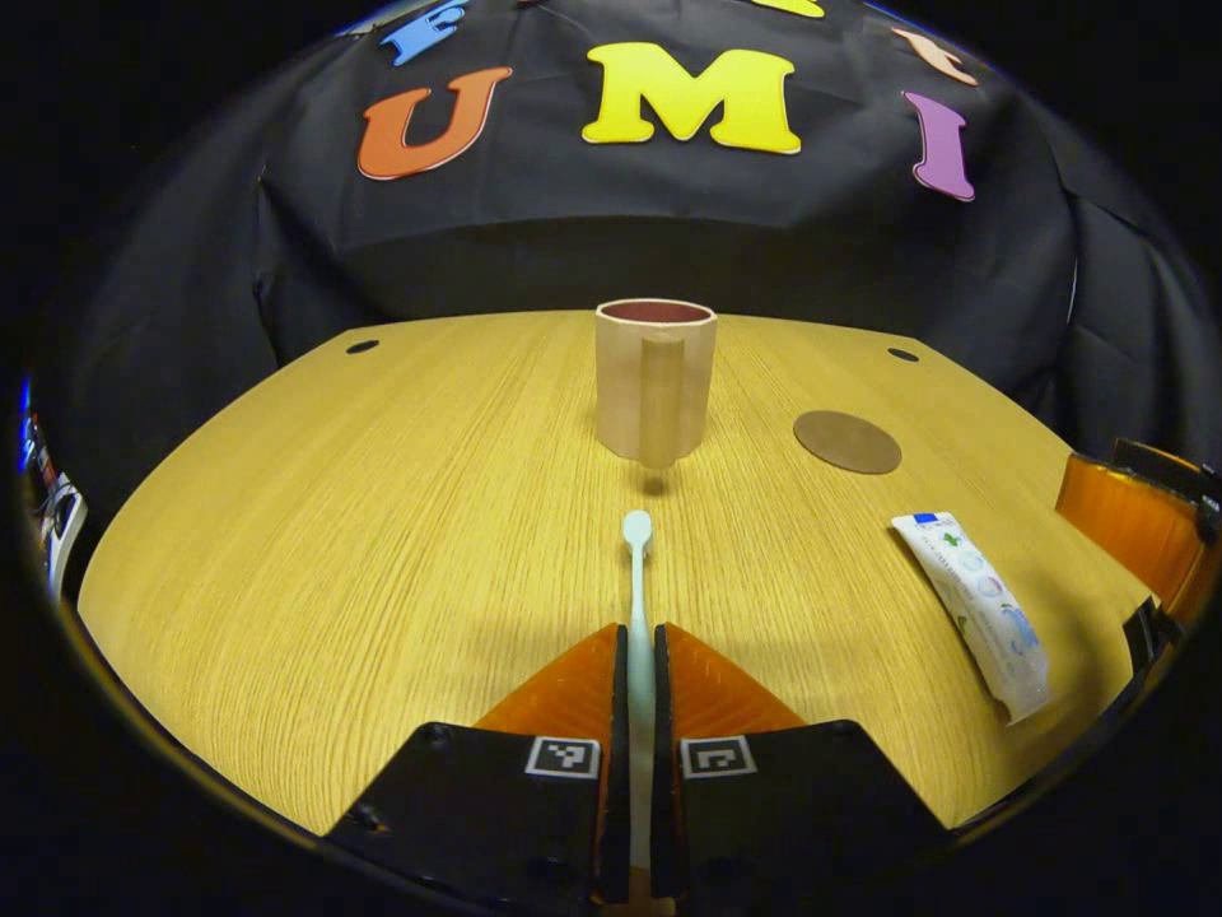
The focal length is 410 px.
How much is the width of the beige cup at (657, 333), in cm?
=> About 6.8 centimeters.
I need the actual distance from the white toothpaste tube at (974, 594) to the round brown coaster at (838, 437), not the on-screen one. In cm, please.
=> About 18.2 centimeters.
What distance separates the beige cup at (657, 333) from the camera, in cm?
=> About 20.1 centimeters.
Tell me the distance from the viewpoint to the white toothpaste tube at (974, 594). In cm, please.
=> About 14.5 centimeters.
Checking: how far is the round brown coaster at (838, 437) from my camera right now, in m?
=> About 0.297 meters.
